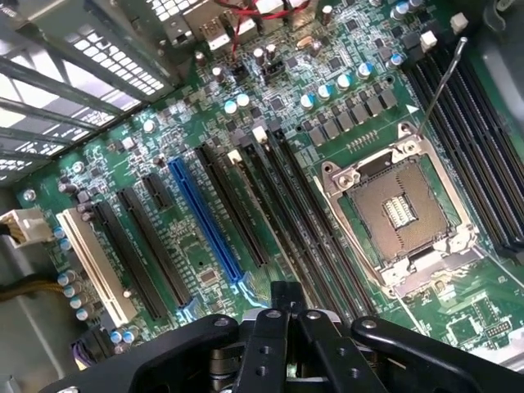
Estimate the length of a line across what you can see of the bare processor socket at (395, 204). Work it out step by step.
True size ≈ 8.6 cm
Endpoints: (370, 156), (433, 275)
Size in the image = √((433 - 370)² + (275 - 156)²) = 135 px
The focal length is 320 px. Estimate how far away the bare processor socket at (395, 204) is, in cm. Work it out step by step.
Distance = focal length × true size / size in the image = 320 × 8.6 / 135 = 20.4 cm
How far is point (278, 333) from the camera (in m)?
0.096
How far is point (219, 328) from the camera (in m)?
0.100
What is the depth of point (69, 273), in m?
0.226
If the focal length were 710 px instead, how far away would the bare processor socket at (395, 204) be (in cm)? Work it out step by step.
Distance = focal length × true size / size in the image = 710 × 8.6 / 135 = 45.2 cm
